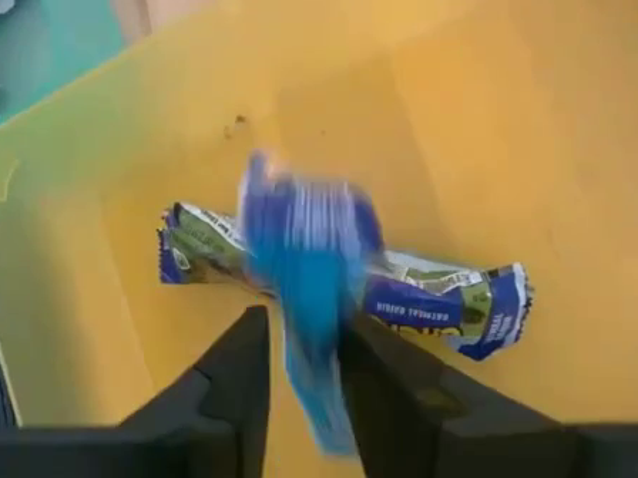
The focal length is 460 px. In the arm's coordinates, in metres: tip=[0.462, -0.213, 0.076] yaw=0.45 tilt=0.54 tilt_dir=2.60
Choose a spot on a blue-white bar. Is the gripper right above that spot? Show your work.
Blue-white bar: pixel (308, 278)
Where the gripper would land: (301, 330)
Offset right in the image ≈ 0.003 m
Offset up in the image ≈ 0.012 m
Image right, in the arm's axes = (cos(yaw), sin(yaw)) = (cos(0.45), sin(0.45)) = (0.900, 0.435)
Image up, in the arm's axes = (-sin(yaw), cos(yaw)) = (-0.435, 0.900)
Move = offset right · image right + offset up · image up = 0.003 · (0.900, 0.435) + 0.012 · (-0.435, 0.900) = (-0.003, 0.012) m
Goal = tip + move = (0.462, -0.213) + (-0.003, 0.012) = (0.459, -0.201) m
Length of the move = √((-0.003)² + 0.012²) = 0.012 m
Lined up (within 0.02 m)? 0.012 < 0.02, so yes
